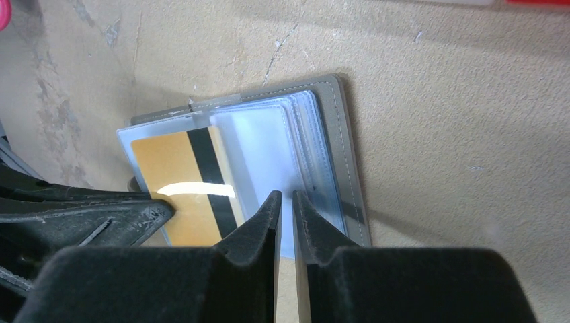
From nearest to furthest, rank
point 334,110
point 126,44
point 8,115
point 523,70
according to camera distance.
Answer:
point 523,70 → point 334,110 → point 126,44 → point 8,115

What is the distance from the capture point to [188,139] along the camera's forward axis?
0.536ft

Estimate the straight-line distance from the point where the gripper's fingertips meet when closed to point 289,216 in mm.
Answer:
18

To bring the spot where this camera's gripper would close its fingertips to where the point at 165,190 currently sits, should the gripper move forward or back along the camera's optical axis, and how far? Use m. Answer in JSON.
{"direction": "forward", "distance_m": 0.030}

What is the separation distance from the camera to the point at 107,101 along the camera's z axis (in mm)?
244

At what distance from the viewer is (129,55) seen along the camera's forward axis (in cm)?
20.5

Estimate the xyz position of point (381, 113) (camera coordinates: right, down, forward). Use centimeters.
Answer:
(3.9, -2.3, 12.5)

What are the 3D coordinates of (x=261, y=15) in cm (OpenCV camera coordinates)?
(-1.4, -7.2, 13.8)

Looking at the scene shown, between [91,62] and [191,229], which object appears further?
[91,62]

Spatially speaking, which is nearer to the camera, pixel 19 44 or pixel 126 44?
pixel 126 44

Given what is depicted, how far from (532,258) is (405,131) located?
6.9cm

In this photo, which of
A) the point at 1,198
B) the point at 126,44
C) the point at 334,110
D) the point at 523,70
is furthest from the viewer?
the point at 126,44

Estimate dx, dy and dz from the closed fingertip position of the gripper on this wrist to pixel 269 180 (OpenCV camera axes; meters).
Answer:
(-0.009, -0.008, 0.008)

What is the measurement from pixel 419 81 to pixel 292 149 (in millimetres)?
63

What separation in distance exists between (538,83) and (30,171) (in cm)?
59.2

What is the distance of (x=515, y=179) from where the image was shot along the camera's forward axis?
10.7 cm

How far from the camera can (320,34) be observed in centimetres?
12.6

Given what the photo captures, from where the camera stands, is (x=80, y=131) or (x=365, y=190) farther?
(x=80, y=131)

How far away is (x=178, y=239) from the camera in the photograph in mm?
197

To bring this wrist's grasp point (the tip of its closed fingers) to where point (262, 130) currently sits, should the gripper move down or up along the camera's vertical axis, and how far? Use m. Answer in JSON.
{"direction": "up", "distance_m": 0.033}

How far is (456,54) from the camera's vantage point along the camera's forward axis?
0.103 metres

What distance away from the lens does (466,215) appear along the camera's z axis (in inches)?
4.77

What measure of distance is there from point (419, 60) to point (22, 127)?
49.7cm

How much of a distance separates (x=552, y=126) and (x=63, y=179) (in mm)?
478

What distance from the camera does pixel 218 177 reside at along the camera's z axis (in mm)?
169

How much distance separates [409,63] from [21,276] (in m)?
0.222

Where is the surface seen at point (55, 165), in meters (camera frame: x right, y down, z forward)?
(-0.306, -0.002, 0.375)
